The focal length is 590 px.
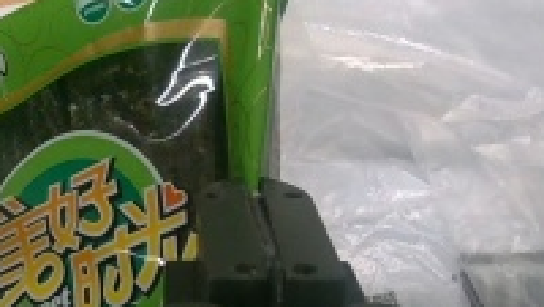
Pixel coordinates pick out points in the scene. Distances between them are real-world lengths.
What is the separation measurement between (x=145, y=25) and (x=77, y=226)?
0.159 feet

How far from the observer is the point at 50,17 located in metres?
0.14

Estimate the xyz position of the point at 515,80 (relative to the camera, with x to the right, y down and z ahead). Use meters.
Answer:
(0.086, -0.026, 0.224)

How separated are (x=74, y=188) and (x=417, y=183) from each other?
0.15m

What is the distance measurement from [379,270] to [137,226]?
130 millimetres

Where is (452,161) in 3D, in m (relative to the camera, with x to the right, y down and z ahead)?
(0.070, 0.004, 0.242)

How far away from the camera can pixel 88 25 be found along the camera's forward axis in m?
0.14

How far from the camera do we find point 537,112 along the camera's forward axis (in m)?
0.22

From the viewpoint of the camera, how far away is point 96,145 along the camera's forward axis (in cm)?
13.4

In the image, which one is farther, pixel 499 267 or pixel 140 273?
pixel 499 267

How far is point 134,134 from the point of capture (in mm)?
131

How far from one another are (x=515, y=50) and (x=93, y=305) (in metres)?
0.17

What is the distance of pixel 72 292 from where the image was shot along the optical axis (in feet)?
0.43

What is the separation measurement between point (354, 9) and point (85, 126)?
0.13 meters

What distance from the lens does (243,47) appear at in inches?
4.88

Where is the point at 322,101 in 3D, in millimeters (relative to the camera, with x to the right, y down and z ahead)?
(22, -23, 279)

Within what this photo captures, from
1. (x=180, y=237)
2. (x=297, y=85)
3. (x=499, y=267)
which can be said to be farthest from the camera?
(x=297, y=85)

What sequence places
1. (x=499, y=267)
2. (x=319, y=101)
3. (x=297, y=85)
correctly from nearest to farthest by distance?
1. (x=499, y=267)
2. (x=297, y=85)
3. (x=319, y=101)

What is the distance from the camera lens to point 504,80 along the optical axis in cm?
22.6

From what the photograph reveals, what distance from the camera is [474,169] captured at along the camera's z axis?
0.23 metres

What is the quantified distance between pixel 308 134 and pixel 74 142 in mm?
154

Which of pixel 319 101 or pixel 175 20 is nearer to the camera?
pixel 175 20

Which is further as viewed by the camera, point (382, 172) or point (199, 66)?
point (382, 172)
